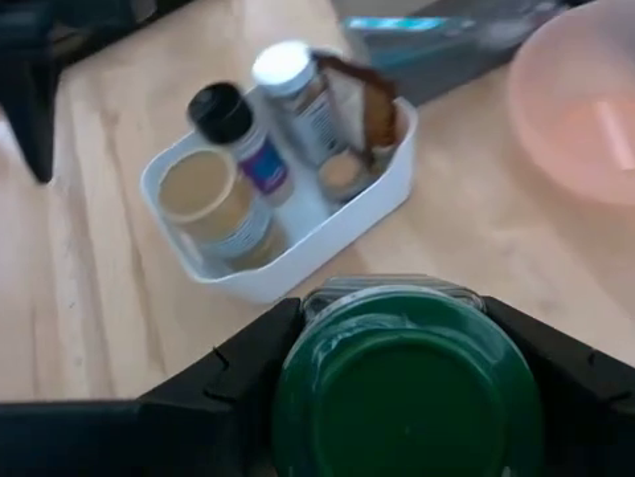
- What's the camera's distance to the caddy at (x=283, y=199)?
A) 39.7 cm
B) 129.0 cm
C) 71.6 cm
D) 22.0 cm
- A
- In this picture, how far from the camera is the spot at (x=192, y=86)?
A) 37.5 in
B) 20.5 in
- B
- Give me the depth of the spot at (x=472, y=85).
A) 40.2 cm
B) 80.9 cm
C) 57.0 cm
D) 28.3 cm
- A
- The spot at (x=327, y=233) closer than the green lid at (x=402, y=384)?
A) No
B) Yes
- A
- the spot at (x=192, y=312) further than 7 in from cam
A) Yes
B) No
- A
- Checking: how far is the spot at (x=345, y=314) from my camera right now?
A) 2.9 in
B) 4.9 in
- A
